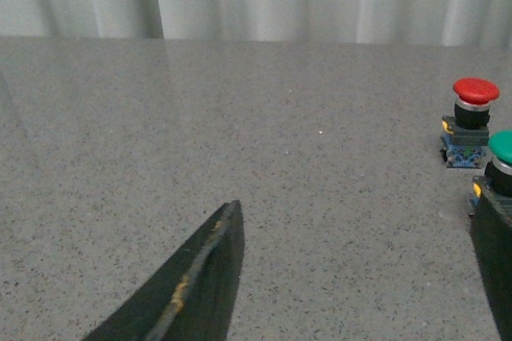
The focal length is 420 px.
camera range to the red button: 0.346 meters
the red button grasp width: 0.035 meters
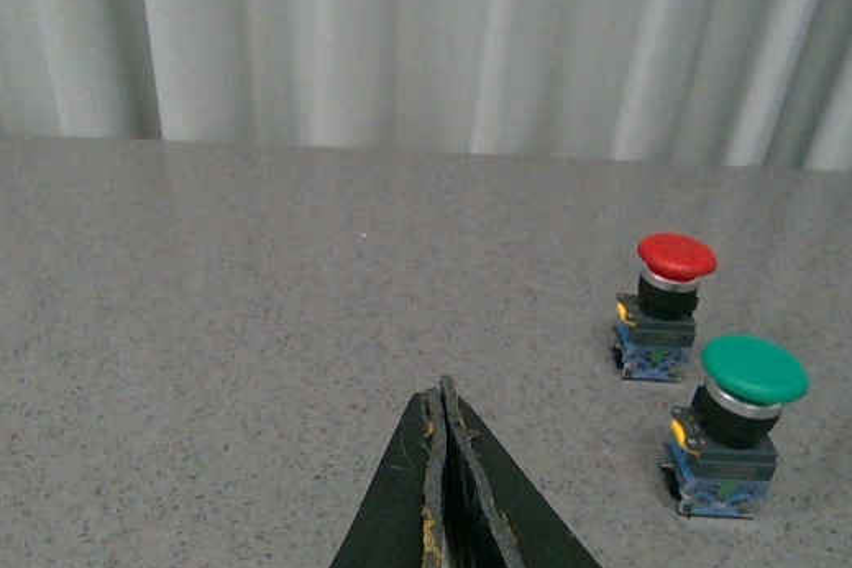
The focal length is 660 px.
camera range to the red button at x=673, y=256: 0.329 meters
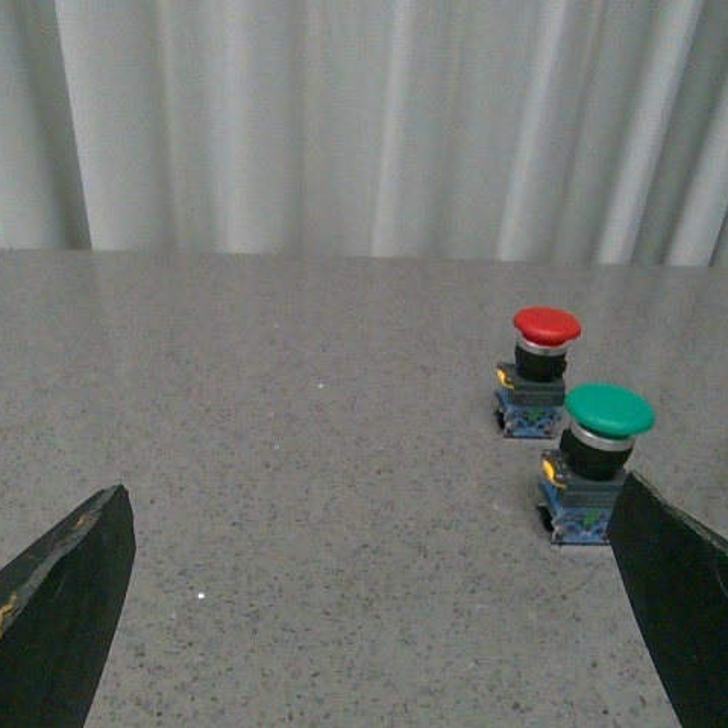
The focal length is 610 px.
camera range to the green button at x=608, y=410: 0.274 meters
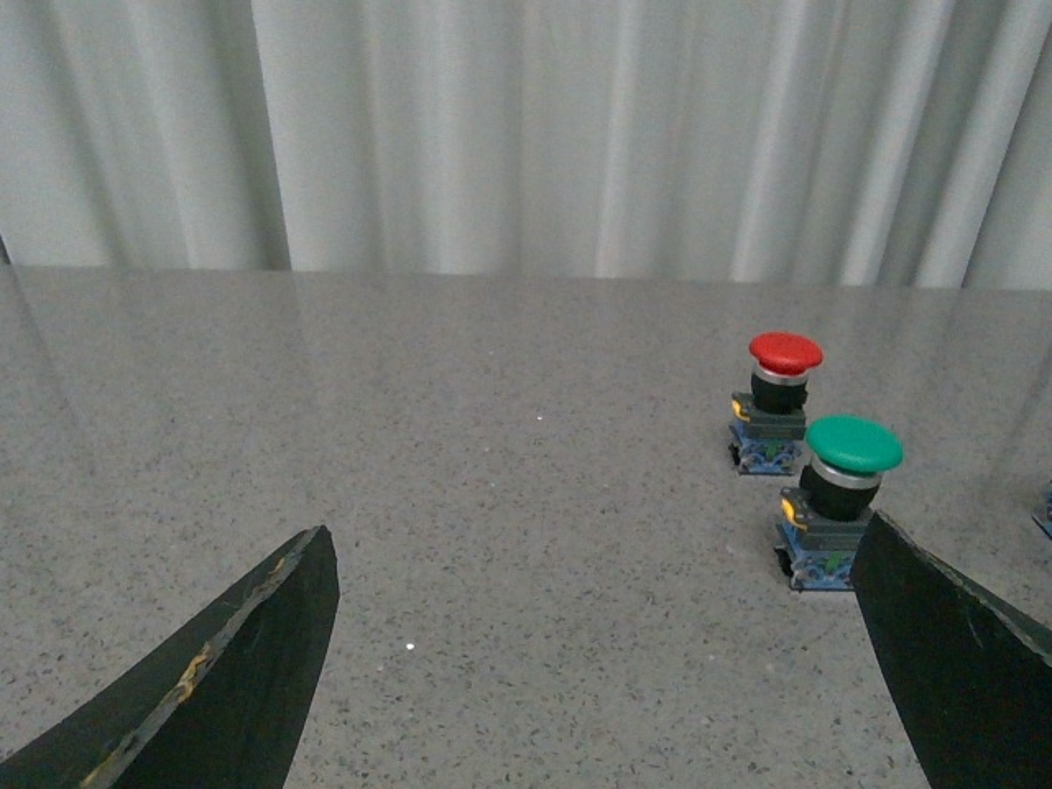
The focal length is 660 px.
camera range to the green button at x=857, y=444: 0.272 meters
